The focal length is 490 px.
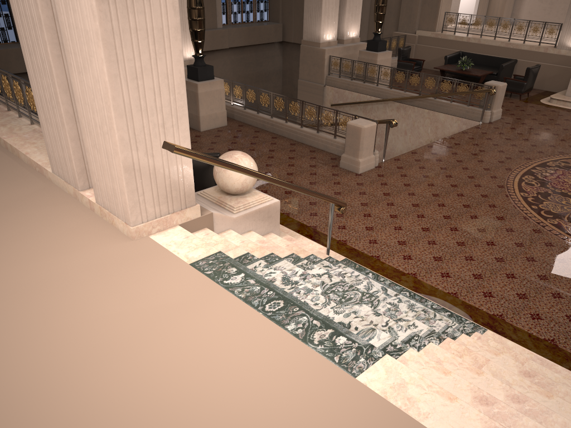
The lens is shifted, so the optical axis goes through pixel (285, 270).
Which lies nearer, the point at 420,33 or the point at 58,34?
the point at 58,34

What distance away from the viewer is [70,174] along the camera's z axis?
16.5ft

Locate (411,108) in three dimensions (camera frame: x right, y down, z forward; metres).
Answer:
(3.21, -4.12, 12.49)

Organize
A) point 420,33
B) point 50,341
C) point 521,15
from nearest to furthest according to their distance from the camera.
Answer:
point 50,341 → point 420,33 → point 521,15

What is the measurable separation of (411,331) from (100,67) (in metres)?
3.14

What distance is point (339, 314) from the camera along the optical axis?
3.83 m

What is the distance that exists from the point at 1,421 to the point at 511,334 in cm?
446

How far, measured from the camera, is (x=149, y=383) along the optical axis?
9.81 feet

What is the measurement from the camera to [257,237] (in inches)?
211

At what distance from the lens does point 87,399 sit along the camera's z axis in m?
2.87

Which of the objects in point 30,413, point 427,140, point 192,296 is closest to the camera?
point 30,413

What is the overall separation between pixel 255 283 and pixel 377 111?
35.1 ft

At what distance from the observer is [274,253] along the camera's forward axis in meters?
4.83

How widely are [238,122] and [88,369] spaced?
880cm

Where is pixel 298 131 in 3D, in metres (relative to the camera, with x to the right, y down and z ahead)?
(0.25, -2.79, 9.83)

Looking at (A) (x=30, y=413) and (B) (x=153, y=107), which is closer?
(A) (x=30, y=413)

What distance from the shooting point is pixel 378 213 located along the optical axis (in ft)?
23.7

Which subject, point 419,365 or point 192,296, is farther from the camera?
point 192,296

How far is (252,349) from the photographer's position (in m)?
3.26

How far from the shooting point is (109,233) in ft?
14.9

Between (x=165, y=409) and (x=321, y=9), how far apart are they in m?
13.4

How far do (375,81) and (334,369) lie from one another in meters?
12.3

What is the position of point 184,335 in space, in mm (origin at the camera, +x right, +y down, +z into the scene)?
(-695, 446, 3373)
